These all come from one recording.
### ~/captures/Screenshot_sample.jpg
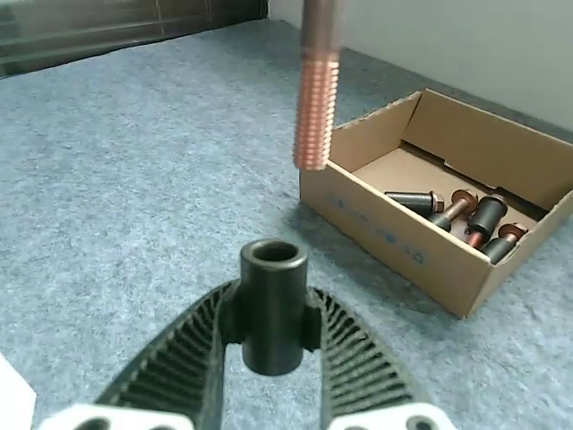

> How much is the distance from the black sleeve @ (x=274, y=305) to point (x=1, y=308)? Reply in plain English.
Roughly 22.6 cm in a straight line.
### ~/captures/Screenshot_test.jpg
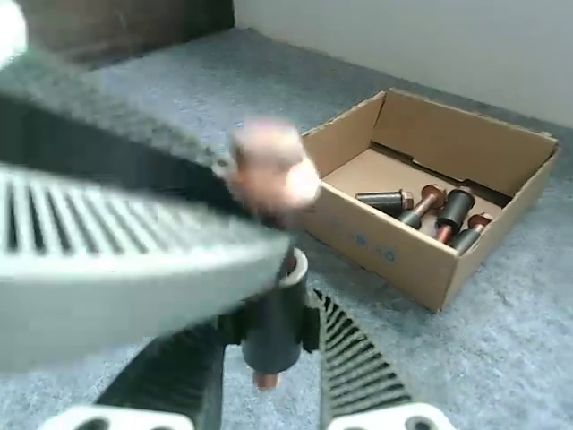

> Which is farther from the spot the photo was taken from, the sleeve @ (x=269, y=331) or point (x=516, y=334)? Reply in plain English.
Point (x=516, y=334) is the more distant one.
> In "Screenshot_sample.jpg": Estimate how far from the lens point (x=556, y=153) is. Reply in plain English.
Looks like 29.2 cm.
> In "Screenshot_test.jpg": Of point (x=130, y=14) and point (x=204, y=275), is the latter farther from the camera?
Nope
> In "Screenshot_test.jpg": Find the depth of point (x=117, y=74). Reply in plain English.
The depth is 57.9 cm.
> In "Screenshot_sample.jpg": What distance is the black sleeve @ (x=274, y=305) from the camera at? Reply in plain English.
Maybe 10.7 cm.
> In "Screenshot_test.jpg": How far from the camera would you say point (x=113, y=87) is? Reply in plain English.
Point (x=113, y=87) sits about 54.3 cm away.
